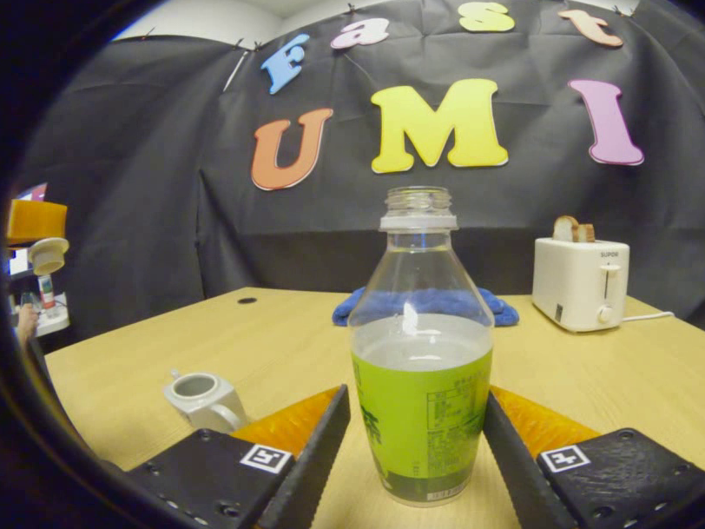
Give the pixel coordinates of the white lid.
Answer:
[49, 254]

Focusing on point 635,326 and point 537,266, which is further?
point 537,266

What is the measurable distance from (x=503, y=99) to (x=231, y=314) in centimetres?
93.0

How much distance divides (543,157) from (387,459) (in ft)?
2.372

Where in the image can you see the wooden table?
[640, 374]

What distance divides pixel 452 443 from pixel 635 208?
745mm

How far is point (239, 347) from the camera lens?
16.42 inches

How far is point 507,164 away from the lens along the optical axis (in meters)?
0.564

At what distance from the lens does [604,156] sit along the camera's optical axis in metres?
0.413

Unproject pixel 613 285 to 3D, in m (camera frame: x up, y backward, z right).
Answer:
(-0.038, -0.292, 0.401)

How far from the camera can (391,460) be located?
0.357ft

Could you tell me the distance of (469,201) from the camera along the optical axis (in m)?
0.625

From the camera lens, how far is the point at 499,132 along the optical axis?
562 millimetres

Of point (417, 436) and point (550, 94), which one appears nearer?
point (417, 436)

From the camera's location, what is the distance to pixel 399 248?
119 millimetres

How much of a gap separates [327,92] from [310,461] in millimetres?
1056

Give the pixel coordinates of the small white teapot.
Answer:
[206,400]

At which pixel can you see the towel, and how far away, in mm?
[424,301], 107 mm

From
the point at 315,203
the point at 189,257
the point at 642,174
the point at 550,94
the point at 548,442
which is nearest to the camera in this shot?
the point at 548,442

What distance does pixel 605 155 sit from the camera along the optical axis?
0.411 m

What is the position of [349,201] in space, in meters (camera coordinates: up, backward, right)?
(0.204, -0.780, -0.013)
